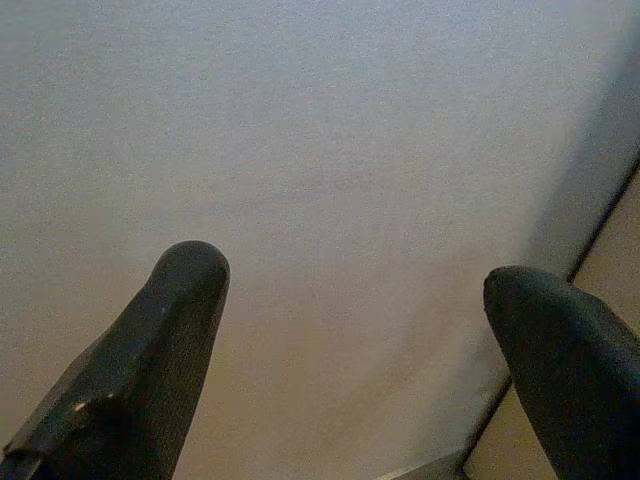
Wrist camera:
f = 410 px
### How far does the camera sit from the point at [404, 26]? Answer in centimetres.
26.1 cm.

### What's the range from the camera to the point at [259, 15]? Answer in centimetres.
22.3 cm.

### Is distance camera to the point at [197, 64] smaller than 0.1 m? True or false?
False.

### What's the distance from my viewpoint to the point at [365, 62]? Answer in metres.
0.264 m.

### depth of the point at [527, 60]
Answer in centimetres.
31.6 cm.

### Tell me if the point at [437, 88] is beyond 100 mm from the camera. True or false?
True.

